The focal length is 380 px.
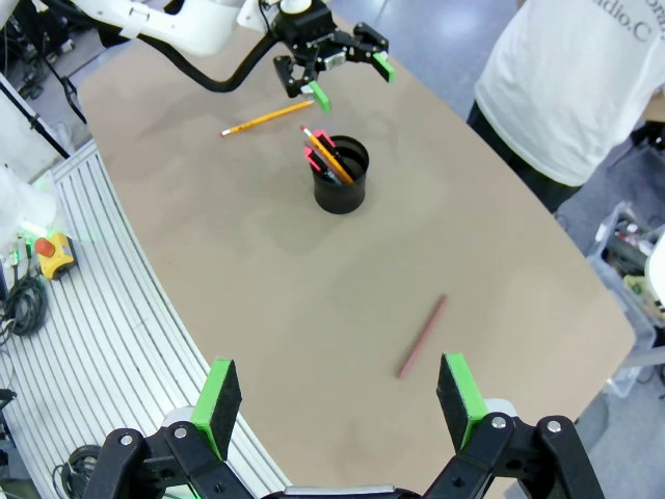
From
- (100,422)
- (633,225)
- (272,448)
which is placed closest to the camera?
(272,448)

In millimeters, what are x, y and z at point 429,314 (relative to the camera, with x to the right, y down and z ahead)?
(144, 83, 544)

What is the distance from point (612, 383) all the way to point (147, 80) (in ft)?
6.51

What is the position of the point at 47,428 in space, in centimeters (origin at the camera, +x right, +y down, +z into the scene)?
(-64.1, 38.2, 60.8)

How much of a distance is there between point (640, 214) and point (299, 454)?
218.3 centimetres

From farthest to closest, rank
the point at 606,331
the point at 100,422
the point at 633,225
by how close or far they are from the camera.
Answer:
1. the point at 633,225
2. the point at 100,422
3. the point at 606,331

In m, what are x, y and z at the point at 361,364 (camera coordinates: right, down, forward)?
(0.040, 0.151, 0.525)

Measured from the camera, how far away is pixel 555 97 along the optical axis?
23.01 inches

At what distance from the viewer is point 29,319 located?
2.156 ft

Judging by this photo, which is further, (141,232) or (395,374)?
(141,232)

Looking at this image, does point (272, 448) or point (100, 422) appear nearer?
point (272, 448)

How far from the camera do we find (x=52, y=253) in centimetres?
66.2

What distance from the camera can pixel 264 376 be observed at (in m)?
0.52

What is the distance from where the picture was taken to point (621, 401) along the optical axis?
1.33 m

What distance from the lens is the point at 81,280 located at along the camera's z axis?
0.71 m

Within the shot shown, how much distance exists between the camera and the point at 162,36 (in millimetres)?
449

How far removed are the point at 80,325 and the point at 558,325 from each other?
36.41 inches

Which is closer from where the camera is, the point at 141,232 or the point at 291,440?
the point at 291,440

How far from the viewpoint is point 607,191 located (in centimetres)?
165.5

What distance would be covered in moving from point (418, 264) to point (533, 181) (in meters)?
0.46

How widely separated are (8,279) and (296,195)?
0.77m

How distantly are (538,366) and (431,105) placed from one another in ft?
1.64

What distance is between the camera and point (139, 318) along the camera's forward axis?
68.7 centimetres
